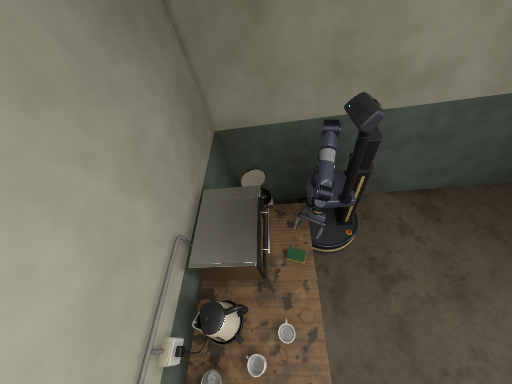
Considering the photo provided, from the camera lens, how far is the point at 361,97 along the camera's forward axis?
2.852 feet

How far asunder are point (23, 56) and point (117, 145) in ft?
0.898

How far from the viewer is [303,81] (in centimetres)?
132.9

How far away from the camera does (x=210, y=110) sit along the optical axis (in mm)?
1510

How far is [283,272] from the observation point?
1.108m

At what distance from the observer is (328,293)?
179.0 cm

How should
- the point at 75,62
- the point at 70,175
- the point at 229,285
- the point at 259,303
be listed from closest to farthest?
the point at 70,175
the point at 75,62
the point at 259,303
the point at 229,285

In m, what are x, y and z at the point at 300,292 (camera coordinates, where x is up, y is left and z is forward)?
(-0.501, -0.222, 1.039)

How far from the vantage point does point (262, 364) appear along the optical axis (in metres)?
0.897

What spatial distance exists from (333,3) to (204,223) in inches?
49.67

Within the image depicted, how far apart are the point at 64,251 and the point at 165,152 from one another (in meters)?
0.557

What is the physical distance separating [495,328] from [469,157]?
52.47 inches

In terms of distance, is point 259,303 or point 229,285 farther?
point 229,285

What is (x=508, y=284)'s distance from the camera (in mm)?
1622

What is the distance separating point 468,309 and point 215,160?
7.320ft

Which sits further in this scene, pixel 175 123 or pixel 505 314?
pixel 505 314

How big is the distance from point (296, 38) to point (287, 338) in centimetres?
151.6

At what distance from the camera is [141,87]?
0.817 meters

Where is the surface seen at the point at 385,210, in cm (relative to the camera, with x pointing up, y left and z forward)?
(-19.0, -133.0, 214.0)

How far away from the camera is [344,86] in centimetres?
134.9

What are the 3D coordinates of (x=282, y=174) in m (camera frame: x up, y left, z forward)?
(0.173, -0.263, 2.065)

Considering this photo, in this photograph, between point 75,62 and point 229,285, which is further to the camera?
point 229,285

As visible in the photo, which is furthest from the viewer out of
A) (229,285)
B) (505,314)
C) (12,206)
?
(505,314)
